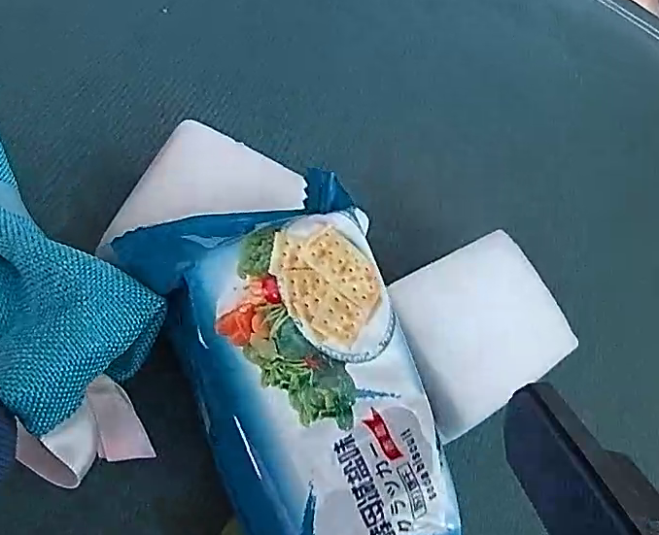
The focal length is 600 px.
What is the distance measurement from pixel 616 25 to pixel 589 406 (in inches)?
11.31

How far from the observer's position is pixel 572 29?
325mm

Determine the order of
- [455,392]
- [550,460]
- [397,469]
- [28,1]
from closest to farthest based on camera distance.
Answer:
1. [550,460]
2. [397,469]
3. [455,392]
4. [28,1]

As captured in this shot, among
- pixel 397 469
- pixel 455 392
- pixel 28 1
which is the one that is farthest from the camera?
pixel 28 1

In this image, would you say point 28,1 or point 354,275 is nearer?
point 354,275

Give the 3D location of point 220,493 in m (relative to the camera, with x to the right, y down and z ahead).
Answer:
(-0.026, 0.057, 0.142)

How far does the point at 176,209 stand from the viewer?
14.5cm

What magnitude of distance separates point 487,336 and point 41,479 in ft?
0.39

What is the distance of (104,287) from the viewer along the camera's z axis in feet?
0.39

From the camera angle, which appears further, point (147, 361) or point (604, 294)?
point (604, 294)

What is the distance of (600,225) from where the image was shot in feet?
0.79

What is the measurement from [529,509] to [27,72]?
0.22 metres

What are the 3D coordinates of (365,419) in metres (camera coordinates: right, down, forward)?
(0.008, 0.031, 0.118)

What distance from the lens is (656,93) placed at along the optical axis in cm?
32.5

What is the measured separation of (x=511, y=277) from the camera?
17.0cm

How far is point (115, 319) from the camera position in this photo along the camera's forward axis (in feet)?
0.38

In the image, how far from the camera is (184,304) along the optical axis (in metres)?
0.12

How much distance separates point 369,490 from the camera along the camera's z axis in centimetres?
11.4

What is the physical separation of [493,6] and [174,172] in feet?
0.78

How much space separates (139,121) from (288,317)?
0.11 m

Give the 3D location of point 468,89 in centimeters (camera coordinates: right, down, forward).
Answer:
(6.4, -7.8, 25.6)

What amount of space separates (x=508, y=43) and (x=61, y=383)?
27.3 cm
